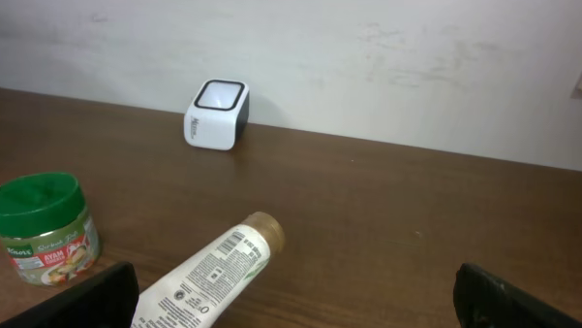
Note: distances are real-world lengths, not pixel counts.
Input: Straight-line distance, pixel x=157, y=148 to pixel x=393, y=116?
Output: 42.9 centimeters or so.
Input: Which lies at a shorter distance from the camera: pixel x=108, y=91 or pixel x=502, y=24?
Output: Pixel x=502, y=24 is in front.
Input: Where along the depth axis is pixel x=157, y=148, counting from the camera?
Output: Somewhere near 53.3 centimeters.
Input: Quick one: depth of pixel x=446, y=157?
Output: Pixel x=446, y=157 sits about 57.5 centimeters away.
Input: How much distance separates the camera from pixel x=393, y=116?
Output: Pixel x=393, y=116 sits about 59.2 centimeters away.
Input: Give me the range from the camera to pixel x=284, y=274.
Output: The camera is 31.4 centimeters from pixel x=284, y=274.
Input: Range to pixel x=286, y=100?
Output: The depth is 62.1 centimeters.
